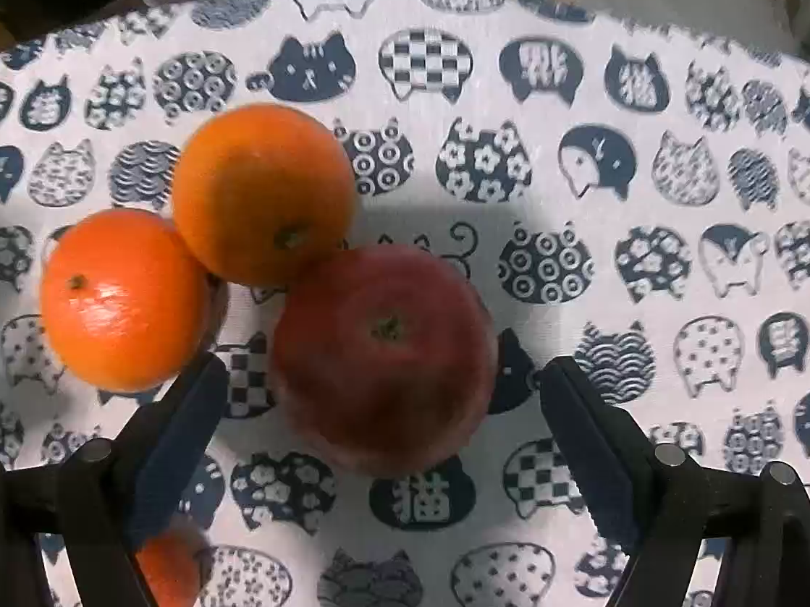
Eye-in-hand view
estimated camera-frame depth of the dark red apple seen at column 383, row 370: 10.6 centimeters
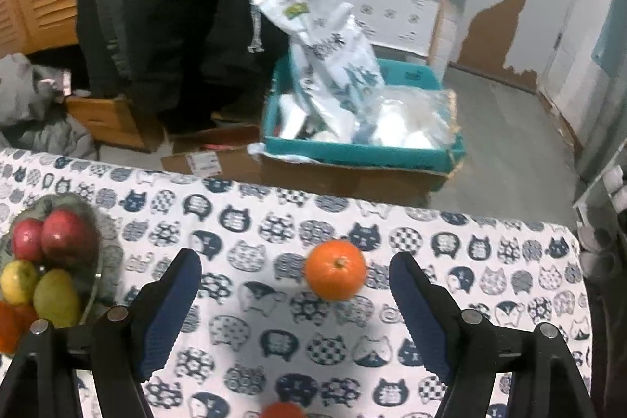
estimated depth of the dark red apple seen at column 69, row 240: 27.1 centimeters
